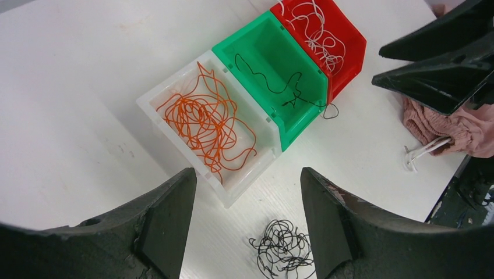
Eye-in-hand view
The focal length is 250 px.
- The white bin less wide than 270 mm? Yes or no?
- Yes
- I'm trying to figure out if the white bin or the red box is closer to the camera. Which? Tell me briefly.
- The white bin is the nearer one.
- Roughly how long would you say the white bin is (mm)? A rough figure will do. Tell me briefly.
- Estimated 182 mm.
